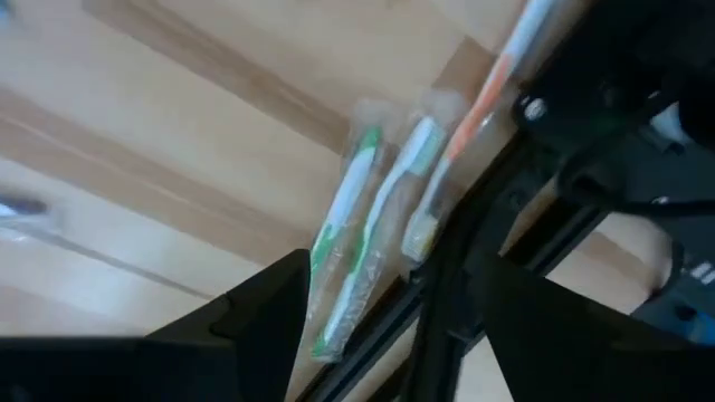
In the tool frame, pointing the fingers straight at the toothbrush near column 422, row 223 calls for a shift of 2.7 cm right and 3.2 cm down.
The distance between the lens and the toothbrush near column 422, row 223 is 21.4 cm.
